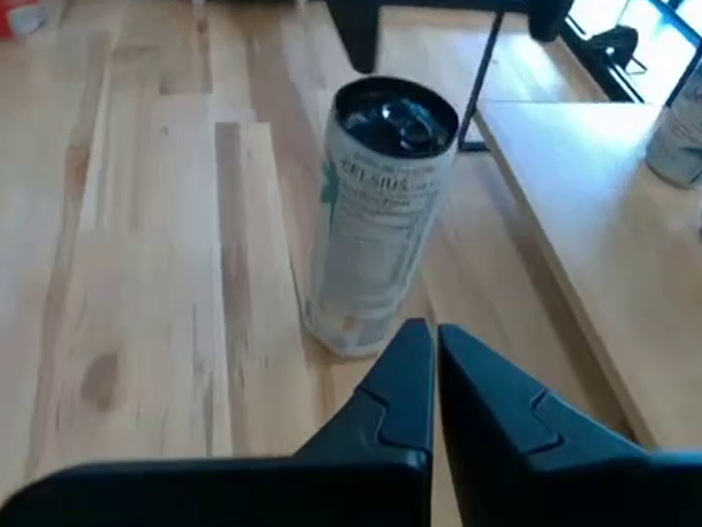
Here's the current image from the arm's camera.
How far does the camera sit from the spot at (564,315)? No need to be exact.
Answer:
367 millimeters
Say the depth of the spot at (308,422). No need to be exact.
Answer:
299 millimeters
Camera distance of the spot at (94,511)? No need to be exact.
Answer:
36 millimeters
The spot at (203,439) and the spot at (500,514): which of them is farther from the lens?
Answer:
the spot at (203,439)
